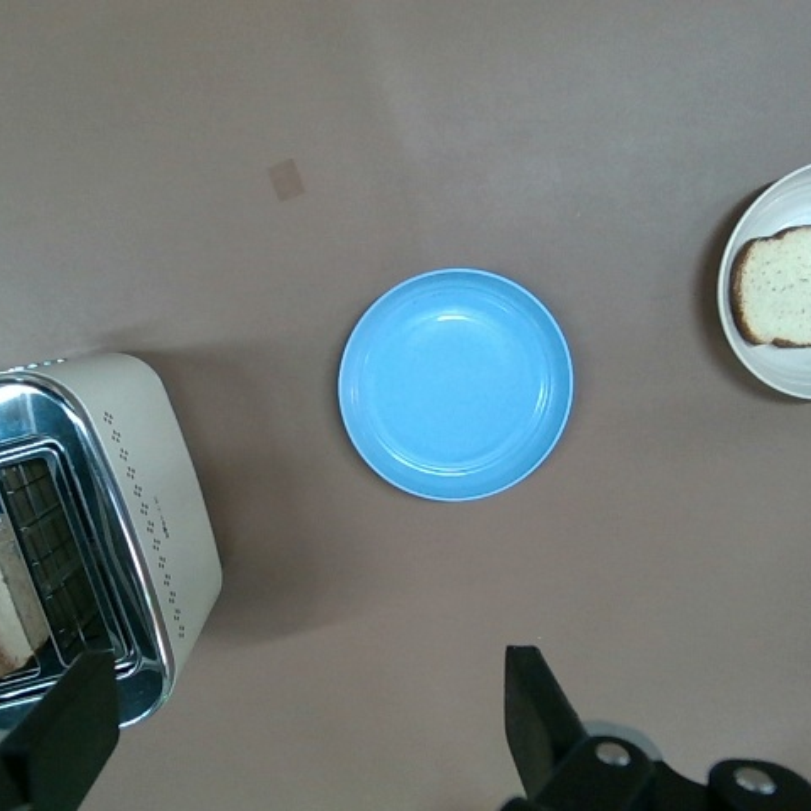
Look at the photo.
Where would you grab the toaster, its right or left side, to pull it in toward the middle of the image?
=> right
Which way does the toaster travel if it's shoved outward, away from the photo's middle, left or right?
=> left
